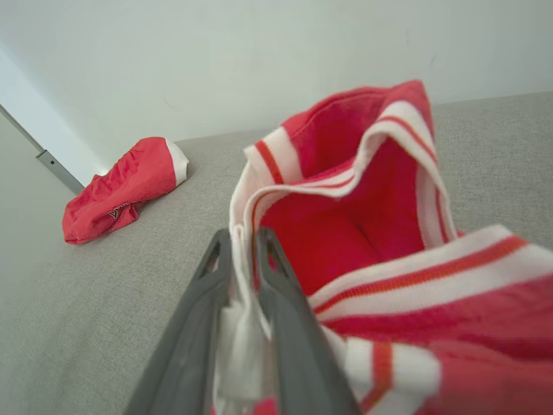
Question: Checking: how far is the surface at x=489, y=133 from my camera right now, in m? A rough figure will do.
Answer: 0.26 meters.

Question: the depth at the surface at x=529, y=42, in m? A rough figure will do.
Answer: 0.40 meters.

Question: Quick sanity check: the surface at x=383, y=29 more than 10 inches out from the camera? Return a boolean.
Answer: True

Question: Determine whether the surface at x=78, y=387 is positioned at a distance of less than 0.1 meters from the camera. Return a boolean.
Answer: False

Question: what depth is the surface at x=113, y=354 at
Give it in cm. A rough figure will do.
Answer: 23 centimeters.

